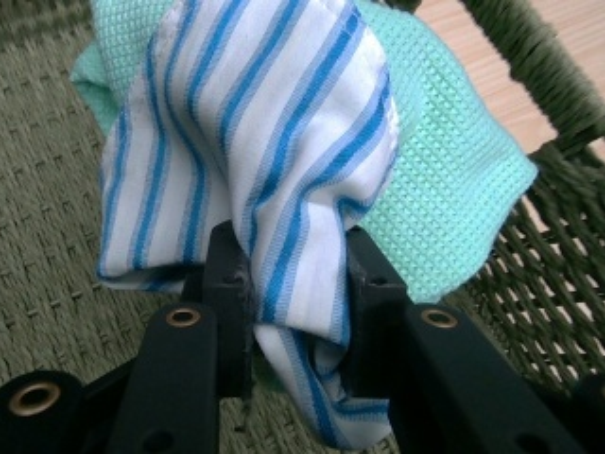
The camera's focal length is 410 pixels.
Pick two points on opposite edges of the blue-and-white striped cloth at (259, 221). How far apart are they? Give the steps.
Actual size ~ 6.1 cm
Endpoints: (105, 217), (355, 224)
Apparent size = sqrt((355 - 105)**2 + (224 - 217)**2) = 250 px
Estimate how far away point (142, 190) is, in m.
0.104
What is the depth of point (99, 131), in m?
0.231
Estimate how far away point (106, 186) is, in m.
0.106
